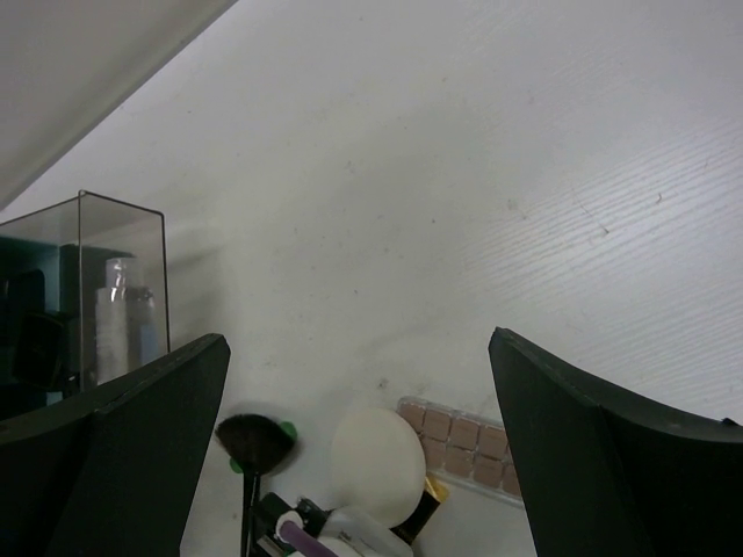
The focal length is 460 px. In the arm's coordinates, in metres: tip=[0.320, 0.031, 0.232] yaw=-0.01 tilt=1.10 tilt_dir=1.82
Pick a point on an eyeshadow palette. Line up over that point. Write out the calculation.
Eyeshadow palette: pixel (466, 446)
Going straight down, the gripper lands at: (497, 348)
Gap right in the picture: about -0.023 m
Gap up in the picture: about -0.068 m
Picture right, in the arm's axes = (cos(yaw), sin(yaw)) = (cos(-0.01), sin(-0.01)) = (1.000, -0.010)
Picture up, in the arm's axes = (-sin(yaw), cos(yaw)) = (0.010, 1.000)
Move = gap right * picture right + gap up * picture up = -0.023 * (1.000, -0.010) + (-0.068) * (0.010, 1.000) = (-0.024, -0.068) m
New position = tip + move = (0.320, 0.031) + (-0.024, -0.068) = (0.296, -0.037) m
Distance to move = sqrt((-0.024)^2 + (-0.068)^2) = 0.072 m
Lined up already (within 0.02 m)? 0.072 >= 0.02, so no
